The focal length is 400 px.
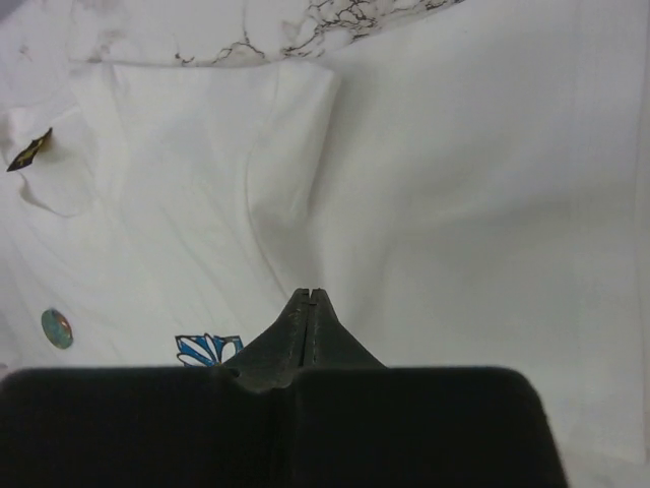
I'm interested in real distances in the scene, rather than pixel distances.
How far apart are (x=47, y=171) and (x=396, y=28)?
31.8 cm

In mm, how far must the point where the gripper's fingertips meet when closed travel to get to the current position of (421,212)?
71

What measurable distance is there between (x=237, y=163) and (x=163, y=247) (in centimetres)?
9.9

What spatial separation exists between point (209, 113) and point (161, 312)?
0.532ft

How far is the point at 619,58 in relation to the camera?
0.138 m

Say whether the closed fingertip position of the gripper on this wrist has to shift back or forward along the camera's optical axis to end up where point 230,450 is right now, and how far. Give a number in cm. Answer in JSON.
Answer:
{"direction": "back", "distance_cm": 10.8}

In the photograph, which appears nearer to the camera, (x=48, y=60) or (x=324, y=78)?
(x=324, y=78)

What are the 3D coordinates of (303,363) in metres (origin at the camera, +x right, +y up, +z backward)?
(-0.005, -0.024, -0.082)

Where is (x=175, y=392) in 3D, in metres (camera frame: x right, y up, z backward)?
(-0.013, -0.012, -0.033)

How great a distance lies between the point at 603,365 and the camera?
165 millimetres

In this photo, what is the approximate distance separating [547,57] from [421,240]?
8.8 centimetres

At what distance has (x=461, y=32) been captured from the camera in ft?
0.522

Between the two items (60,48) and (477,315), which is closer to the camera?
(477,315)

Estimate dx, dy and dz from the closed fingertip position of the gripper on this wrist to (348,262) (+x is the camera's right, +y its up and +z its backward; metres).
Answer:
(0.017, 0.011, -0.063)

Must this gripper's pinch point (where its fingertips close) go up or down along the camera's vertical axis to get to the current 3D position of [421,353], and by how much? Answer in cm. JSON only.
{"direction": "down", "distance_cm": 3.5}

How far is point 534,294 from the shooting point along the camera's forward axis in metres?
0.171

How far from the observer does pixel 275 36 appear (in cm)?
20.0

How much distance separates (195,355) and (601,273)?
267 millimetres

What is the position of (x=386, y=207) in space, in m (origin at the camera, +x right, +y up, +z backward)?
(0.028, 0.019, -0.194)

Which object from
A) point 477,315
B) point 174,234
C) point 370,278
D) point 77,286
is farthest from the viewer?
point 77,286

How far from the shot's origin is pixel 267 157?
0.222 m

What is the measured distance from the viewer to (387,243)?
7.82 inches

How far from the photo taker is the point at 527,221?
165mm

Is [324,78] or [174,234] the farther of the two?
[174,234]

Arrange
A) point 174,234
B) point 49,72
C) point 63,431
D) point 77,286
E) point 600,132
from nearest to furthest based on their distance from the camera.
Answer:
point 63,431 → point 600,132 → point 174,234 → point 49,72 → point 77,286

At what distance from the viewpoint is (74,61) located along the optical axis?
0.281m
